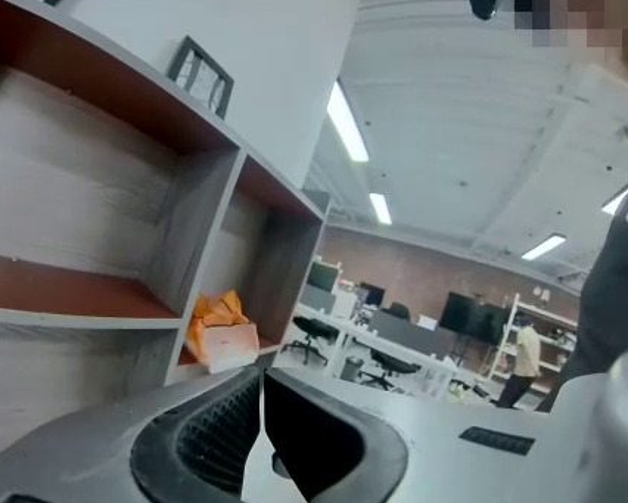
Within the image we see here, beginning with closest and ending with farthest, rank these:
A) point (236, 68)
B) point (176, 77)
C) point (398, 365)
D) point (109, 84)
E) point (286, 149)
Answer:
point (109, 84) < point (176, 77) < point (236, 68) < point (286, 149) < point (398, 365)

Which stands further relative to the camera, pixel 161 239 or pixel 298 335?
pixel 298 335

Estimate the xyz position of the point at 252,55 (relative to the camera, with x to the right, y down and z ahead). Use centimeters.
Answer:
(-9.5, -38.3, 34.3)

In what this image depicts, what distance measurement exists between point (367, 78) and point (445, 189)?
2076 millimetres

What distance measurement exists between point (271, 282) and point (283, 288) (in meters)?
0.03

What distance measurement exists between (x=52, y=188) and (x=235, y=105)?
319 millimetres

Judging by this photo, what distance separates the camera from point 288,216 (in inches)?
19.23

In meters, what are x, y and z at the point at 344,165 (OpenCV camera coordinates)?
(0.503, -1.335, 3.478)

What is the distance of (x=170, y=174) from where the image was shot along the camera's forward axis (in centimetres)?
27.3

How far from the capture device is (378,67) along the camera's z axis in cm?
161.3

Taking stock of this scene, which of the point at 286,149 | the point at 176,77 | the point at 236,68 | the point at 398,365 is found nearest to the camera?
the point at 176,77

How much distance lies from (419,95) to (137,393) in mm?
2540

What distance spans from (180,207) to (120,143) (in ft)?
0.39

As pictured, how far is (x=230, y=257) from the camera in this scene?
16.77 inches

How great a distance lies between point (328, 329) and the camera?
2901mm

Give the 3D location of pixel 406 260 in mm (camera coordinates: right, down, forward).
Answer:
(2021, 183, 4938)

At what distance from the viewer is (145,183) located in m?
0.24

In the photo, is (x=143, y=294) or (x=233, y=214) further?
(x=233, y=214)

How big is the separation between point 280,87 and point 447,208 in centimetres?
401.3

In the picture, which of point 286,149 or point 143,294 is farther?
point 286,149

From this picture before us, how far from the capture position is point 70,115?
5.24 inches

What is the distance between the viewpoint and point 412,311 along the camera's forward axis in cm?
468.1

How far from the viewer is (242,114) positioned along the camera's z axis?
36.4cm
